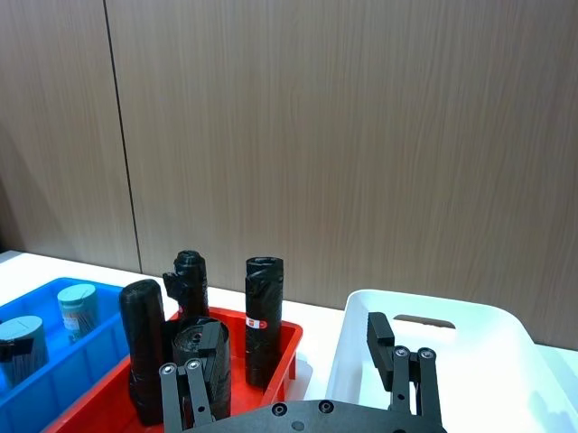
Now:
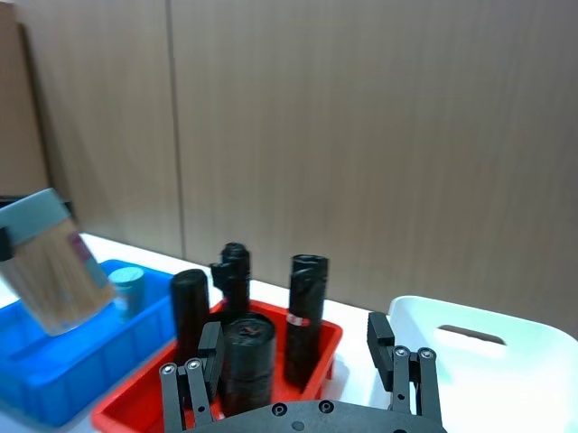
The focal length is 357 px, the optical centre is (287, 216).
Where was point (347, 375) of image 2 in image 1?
[310, 374]
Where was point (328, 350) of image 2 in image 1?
[288, 350]
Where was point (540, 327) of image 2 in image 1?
[484, 309]
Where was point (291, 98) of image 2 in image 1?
[239, 103]
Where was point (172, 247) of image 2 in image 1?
[128, 261]
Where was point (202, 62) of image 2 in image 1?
[147, 70]
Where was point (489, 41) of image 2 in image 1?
[421, 43]
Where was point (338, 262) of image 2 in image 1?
[296, 263]
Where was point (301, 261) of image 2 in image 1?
[255, 263]
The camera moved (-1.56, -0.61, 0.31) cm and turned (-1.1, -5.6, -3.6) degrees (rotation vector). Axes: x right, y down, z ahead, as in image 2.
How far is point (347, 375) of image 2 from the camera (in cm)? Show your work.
In image 1: (310, 374)
Lens distortion: small
Without the rotation = (310, 374) rotated by (1.1, 5.6, 3.6) degrees = (335, 370)
Shift in x = 335 − 347 = -12 px
Pixels from centre = 335 − 287 = 48 px
Depth = (focal length × move right − pixels from centre × move ahead) / shift = (357 × (-1.56) − 48 × 0.31) / (-12) = (-556.92 − 14.88) / (-12) = -571.8 / (-12) = 47.6 cm
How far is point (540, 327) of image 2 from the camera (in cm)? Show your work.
In image 1: (484, 309)
Lens distortion: small
Without the rotation = (484, 309) rotated by (1.1, 5.6, 3.6) degrees = (524, 321)
Shift in x = 524 − 540 = -16 px
Pixels from centre = 524 − 287 = 237 px
Depth = (focal length × move right − pixels from centre × move ahead) / shift = (357 × (-1.56) − 237 × 0.31) / (-16) = (-556.92 − 73.47) / (-16) = -630.39 / (-16) = 39.4 cm
